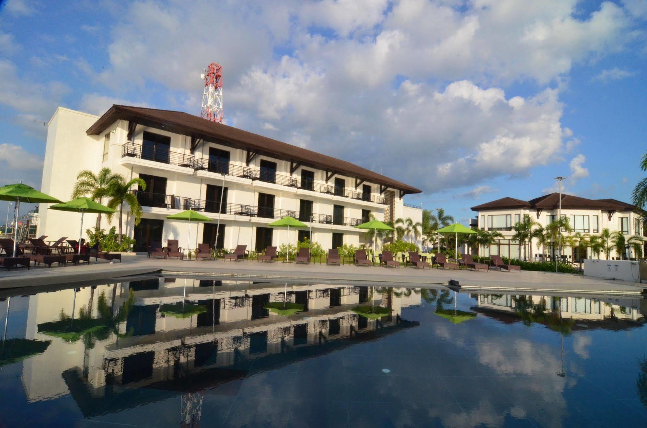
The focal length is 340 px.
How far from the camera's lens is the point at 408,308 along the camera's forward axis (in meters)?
8.22

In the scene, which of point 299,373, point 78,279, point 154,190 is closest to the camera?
point 299,373

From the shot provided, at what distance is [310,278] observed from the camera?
12.7 metres

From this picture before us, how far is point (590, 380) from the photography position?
415 centimetres

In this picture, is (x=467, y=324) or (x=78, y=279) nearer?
(x=467, y=324)

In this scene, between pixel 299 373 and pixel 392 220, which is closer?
pixel 299 373

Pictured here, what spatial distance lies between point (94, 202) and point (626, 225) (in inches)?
1890

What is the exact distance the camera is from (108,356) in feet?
14.2

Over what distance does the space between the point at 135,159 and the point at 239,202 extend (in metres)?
7.38

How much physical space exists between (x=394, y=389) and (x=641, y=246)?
139 feet

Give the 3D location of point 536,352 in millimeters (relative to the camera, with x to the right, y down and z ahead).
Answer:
(3231, 2105, 5117)

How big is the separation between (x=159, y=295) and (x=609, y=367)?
898 centimetres

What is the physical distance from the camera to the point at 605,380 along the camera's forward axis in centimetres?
418

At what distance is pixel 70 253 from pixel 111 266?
4717mm

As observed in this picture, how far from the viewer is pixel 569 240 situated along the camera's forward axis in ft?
110

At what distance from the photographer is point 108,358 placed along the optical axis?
13.9ft

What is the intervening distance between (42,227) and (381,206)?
2678 centimetres

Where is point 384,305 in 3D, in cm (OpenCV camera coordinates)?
(154, 230, 847)

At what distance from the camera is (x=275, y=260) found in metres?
20.9

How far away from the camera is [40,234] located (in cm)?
2231

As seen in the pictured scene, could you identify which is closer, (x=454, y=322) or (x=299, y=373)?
(x=299, y=373)

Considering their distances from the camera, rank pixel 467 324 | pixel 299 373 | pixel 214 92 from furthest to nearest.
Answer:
pixel 214 92 → pixel 467 324 → pixel 299 373

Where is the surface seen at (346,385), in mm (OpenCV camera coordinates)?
(259, 1901, 3738)
